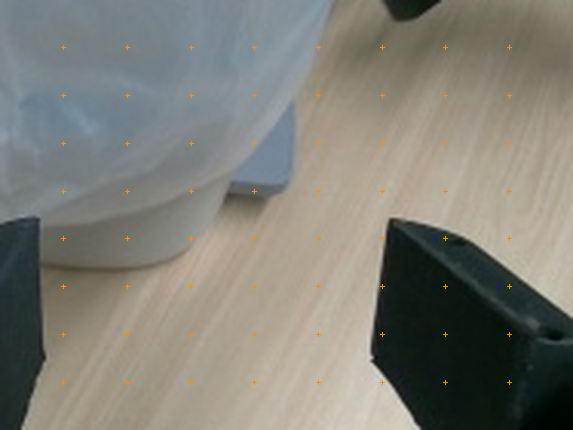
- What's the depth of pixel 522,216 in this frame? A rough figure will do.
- 40 centimetres
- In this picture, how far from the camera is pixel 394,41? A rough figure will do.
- 46 centimetres
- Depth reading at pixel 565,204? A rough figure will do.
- 41 centimetres
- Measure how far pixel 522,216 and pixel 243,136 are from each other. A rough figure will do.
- 21 centimetres
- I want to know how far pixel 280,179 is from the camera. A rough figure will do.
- 33 centimetres
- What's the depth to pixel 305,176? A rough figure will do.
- 38 centimetres
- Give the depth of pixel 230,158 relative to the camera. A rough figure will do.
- 25 centimetres
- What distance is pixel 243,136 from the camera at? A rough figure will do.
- 24 centimetres
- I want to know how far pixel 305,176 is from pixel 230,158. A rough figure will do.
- 13 centimetres
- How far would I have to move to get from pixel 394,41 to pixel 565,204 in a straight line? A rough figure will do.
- 15 centimetres
